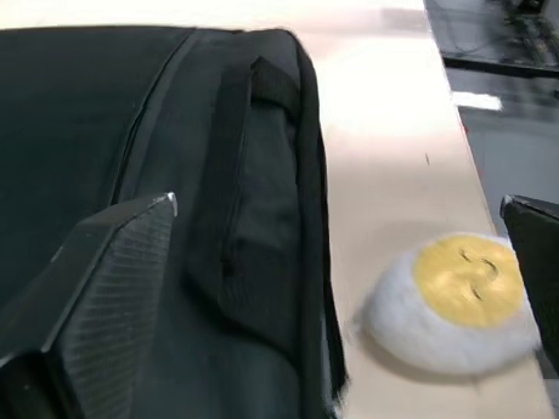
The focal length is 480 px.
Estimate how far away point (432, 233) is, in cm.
24.8
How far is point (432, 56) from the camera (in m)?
0.394
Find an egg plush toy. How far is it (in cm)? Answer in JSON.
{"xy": [449, 310], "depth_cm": 21.0}
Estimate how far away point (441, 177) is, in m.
0.284
